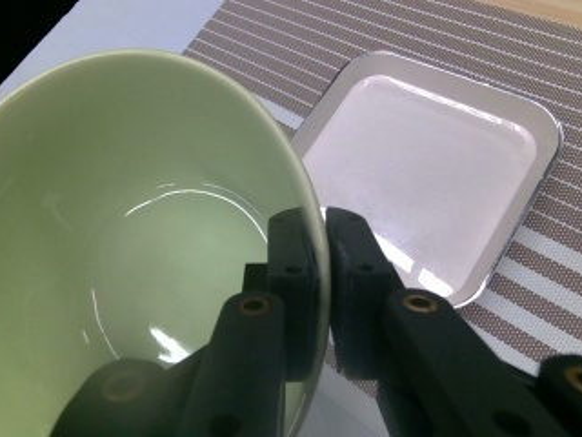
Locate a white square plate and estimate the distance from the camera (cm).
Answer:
[430, 182], 26.5 cm

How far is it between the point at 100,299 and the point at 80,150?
0.216 ft

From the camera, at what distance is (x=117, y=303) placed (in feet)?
0.546

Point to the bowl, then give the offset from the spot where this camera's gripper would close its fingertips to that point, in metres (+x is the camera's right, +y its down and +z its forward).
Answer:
[95, 255], offset (-0.089, 0.010, 0.053)

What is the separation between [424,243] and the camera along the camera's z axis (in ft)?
0.827

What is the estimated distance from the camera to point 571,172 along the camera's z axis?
24.9 cm

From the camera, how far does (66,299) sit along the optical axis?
0.161 m

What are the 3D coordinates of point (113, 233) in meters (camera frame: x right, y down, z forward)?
(-0.076, 0.007, 0.167)

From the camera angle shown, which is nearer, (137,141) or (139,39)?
(137,141)

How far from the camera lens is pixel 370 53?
11.63 inches

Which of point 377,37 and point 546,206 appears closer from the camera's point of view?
point 546,206

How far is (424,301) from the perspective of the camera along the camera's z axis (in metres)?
0.071

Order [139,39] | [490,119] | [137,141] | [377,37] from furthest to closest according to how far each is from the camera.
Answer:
1. [139,39]
2. [377,37]
3. [490,119]
4. [137,141]

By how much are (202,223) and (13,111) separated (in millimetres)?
78

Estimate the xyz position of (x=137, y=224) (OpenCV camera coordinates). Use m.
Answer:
(-0.067, 0.003, 0.169)

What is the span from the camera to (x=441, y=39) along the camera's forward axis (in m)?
0.305

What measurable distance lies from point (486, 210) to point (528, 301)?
0.191 ft

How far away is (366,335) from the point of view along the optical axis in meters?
0.078

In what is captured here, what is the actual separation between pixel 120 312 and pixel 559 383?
157 mm
